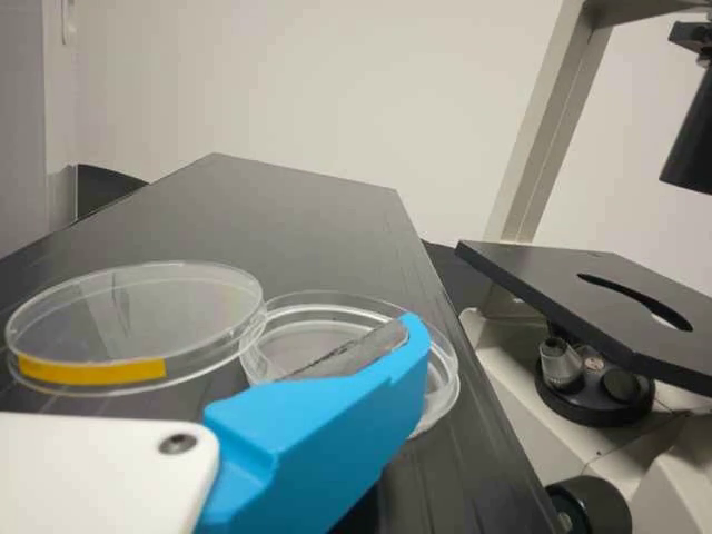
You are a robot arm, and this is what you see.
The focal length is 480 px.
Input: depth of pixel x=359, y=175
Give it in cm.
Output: It's about 106.1 cm away.
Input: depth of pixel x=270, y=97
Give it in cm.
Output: It's about 100.3 cm away.
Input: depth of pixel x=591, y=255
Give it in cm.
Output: It's about 41.9 cm away.
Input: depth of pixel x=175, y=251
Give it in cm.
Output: It's about 31.2 cm away.
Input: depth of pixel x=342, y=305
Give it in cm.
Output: It's about 24.4 cm away.
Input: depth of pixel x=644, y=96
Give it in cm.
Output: It's about 96.5 cm away.
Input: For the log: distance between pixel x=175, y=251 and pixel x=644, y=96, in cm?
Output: approx 100.5 cm
